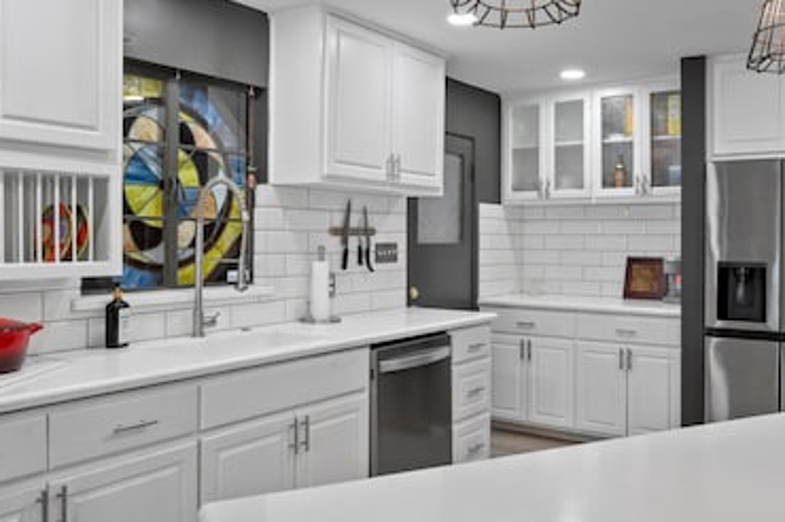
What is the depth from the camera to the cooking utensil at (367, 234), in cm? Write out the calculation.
Edge pixels: (367, 207), (366, 269)
Physical size across the line of sight ≈ 33.9 cm
Size in the image = √((367 - 366)² + (269 - 207)²) = 62 px
Focal length ≈ 750 px
Depth = focal length × physical size / size in the image = 750 × 33.9 / 62 = 410.1 cm
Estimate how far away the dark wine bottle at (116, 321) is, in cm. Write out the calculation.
Edge pixels: (116, 284), (114, 349)
Physical size across the line of sight ≈ 23.4 cm
Size in the image = √((116 - 114)² + (349 - 284)²) = 65 px
Depth = focal length × physical size / size in the image = 750 × 23.4 / 65 = 270.0 cm
